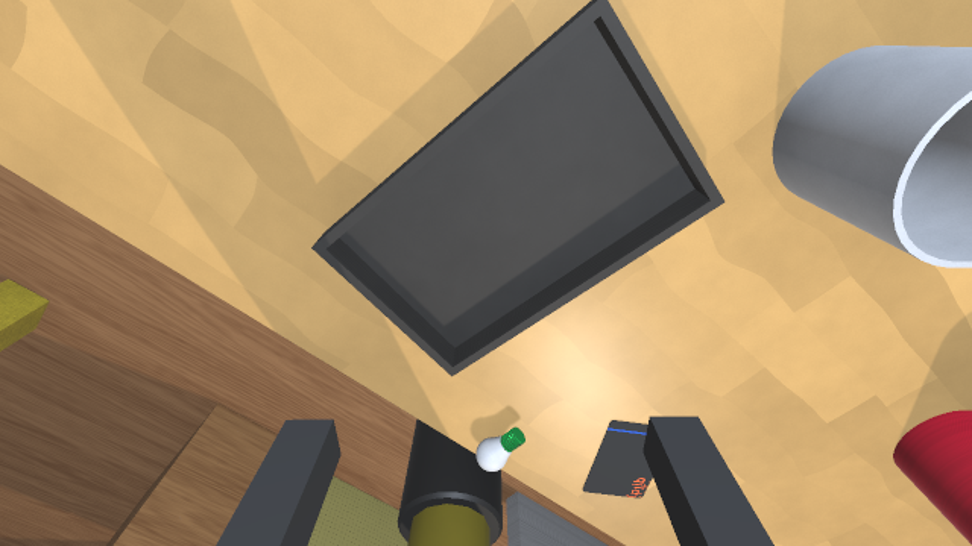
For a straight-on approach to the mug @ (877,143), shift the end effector 0.156 metres to the right and 0.045 metres up.
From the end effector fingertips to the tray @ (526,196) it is 0.176 metres.
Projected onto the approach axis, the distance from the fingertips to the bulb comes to 0.167 metres.
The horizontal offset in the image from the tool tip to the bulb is 0.008 metres to the right.
